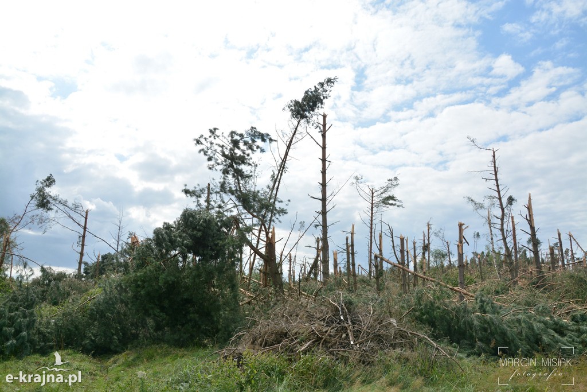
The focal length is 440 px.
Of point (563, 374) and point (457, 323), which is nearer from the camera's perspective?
point (563, 374)

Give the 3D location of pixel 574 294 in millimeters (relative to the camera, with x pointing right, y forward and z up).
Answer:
(7683, 12094, -2694)

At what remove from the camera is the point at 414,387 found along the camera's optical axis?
672cm

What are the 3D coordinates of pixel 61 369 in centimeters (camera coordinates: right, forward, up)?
(-467, 891, -348)

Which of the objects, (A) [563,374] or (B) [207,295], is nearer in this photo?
(A) [563,374]

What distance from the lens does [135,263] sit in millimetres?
12227

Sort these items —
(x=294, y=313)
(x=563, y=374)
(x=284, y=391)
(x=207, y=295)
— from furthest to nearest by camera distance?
1. (x=207, y=295)
2. (x=294, y=313)
3. (x=563, y=374)
4. (x=284, y=391)

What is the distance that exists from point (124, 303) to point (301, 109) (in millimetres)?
8724

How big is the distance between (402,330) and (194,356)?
4.79 meters

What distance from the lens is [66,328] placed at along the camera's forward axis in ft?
40.0

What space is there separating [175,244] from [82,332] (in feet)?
11.9

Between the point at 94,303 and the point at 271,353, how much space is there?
278 inches

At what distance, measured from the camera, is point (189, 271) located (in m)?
12.0

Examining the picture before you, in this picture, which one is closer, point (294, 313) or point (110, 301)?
point (294, 313)

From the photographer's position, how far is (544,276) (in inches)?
583

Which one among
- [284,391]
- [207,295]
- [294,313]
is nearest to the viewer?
[284,391]

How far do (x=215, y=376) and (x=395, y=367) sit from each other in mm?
2949

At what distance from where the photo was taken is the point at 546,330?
920cm

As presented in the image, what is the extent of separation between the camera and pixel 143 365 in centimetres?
1022

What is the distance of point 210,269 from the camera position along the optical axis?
12.0 m

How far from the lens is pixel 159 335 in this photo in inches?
482

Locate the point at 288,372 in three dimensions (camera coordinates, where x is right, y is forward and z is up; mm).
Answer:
(-77, 6973, -2782)

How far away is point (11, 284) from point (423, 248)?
1924 cm
